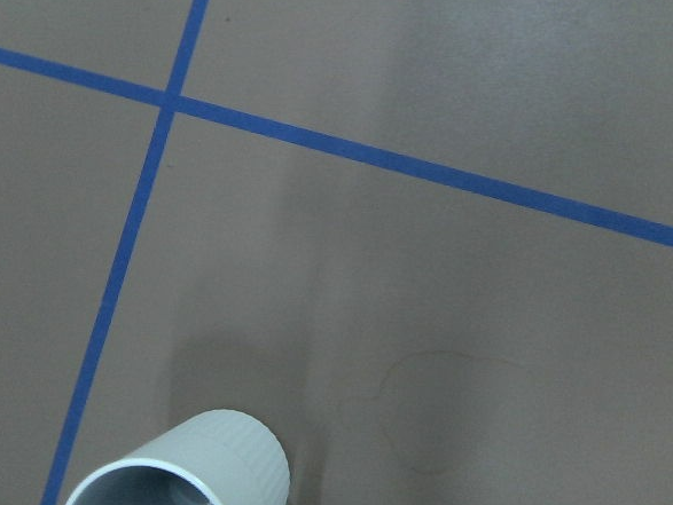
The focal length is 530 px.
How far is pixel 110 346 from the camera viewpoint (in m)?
0.316

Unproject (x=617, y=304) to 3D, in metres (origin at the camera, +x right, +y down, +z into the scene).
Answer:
(0.147, 0.027, 0.280)

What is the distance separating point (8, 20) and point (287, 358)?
27.9cm

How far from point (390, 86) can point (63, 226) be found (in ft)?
0.702

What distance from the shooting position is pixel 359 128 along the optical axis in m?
0.301

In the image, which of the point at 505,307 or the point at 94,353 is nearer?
the point at 505,307

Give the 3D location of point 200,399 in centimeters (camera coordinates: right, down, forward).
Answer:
(-8.0, 8.6, 30.7)

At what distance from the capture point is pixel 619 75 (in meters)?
0.284

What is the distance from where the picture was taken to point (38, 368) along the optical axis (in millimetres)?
321

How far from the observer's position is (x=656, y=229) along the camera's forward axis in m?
0.278

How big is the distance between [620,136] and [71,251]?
32.0cm

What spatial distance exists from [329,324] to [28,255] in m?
0.194

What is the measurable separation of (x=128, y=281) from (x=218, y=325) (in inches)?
2.44

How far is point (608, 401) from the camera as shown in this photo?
10.96 inches

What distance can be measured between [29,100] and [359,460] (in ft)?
0.976

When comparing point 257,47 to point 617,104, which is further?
point 257,47

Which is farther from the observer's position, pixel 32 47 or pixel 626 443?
pixel 32 47

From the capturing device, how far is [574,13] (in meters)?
0.288

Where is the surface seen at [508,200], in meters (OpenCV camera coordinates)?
(0.093, -0.028, 0.289)

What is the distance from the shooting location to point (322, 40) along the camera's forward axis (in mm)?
306

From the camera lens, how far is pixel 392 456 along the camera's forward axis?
11.48 inches
